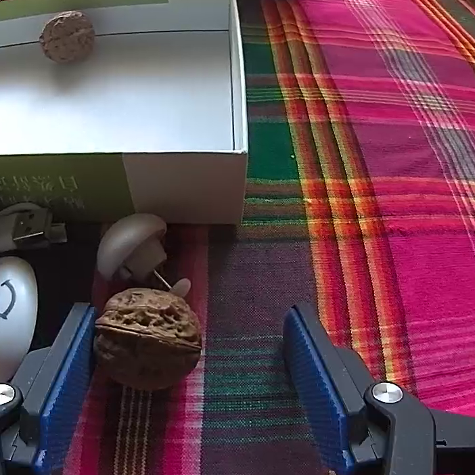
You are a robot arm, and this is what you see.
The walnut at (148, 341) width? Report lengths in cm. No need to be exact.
Around 3 centimetres, I'd say.
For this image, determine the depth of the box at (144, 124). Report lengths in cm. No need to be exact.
Close to 18 centimetres.
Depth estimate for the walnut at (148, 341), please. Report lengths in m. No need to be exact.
The depth is 0.10 metres.
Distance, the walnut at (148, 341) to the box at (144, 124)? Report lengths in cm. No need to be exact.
I'd say 11 centimetres.
